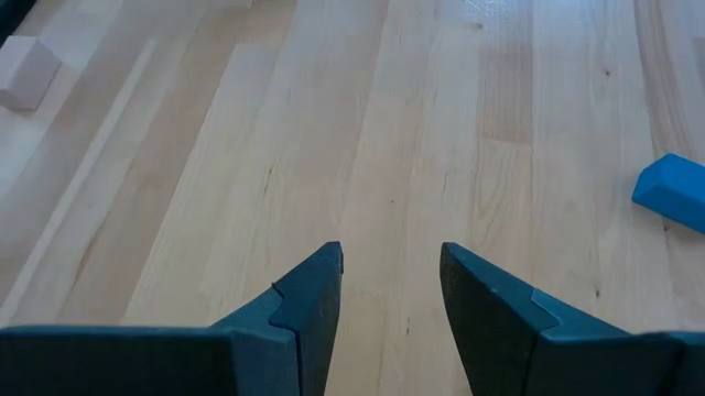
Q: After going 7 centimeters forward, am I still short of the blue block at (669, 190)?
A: yes
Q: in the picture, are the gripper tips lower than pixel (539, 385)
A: no
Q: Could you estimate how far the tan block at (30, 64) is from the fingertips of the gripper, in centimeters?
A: 40.5 centimeters
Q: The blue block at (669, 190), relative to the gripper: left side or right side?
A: right
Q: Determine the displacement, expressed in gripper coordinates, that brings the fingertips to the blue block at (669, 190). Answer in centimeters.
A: 20.9 centimeters to the right, 2.2 centimeters down, 13.9 centimeters forward
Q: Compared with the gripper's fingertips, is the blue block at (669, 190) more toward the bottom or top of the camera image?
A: top
